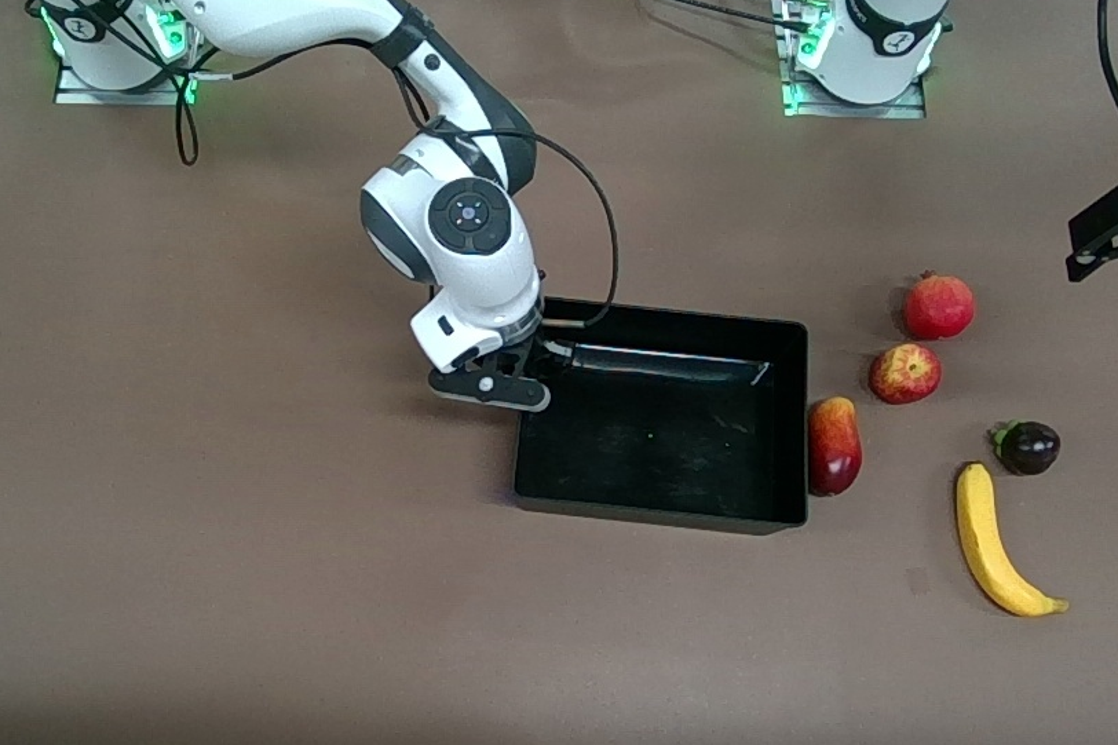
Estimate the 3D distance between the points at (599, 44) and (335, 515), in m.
0.75
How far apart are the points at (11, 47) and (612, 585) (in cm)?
111.7
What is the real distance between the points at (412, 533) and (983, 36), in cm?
107.8
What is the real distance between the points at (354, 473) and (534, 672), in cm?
31.5
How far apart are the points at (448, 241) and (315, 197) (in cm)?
54.5
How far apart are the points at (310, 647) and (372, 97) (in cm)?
74.8
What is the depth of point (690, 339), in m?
1.11
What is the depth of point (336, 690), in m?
1.00
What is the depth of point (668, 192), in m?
1.21
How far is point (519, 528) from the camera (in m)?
1.07
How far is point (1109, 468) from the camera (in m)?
1.09
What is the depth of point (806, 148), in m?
1.23
